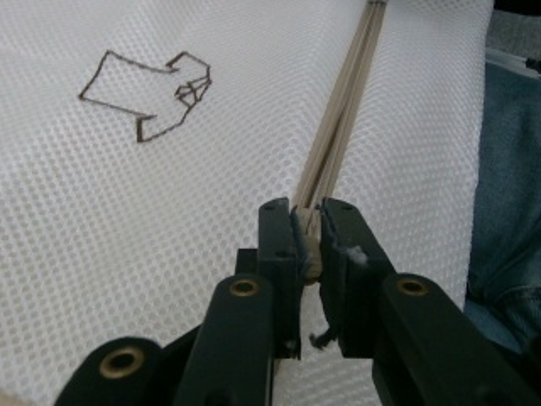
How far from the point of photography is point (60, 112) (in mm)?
183

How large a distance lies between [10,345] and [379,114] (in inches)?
7.58

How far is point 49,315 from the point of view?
0.142 m

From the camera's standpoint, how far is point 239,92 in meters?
0.198

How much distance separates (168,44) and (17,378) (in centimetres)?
17.5

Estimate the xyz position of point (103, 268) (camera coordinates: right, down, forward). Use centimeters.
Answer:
(-6.8, 2.7, 15.1)

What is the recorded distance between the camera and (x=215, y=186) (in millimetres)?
171

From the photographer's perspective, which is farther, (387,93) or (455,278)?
(387,93)

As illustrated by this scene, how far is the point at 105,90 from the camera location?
0.192m

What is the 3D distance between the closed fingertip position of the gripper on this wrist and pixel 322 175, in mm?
64

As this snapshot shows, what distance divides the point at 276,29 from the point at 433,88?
0.325ft

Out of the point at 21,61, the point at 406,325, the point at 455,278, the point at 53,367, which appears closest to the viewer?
the point at 406,325

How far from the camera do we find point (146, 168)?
17.4 centimetres

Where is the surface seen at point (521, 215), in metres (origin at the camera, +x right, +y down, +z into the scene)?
(0.176, 0.009, 0.254)

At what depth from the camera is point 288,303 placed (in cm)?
7.8

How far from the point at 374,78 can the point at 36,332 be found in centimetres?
19.9

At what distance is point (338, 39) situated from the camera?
0.219 meters

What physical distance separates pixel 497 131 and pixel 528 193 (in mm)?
50

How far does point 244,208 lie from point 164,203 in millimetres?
36

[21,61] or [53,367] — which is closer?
[53,367]

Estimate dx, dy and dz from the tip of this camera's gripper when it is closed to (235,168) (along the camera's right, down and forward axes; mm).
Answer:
(-28, -24, 63)

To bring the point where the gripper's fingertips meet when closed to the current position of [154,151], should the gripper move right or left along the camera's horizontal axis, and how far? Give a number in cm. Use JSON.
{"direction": "left", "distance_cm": 6.7}

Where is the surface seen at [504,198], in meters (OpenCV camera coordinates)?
(0.168, -0.003, 0.259)

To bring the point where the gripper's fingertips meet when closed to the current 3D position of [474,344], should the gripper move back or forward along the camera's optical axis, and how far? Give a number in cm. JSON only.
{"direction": "back", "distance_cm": 5.9}

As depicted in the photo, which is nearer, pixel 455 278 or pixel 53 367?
pixel 53 367

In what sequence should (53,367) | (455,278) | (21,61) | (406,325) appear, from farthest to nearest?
(21,61) → (455,278) → (53,367) → (406,325)

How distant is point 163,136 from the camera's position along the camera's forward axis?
0.182 m
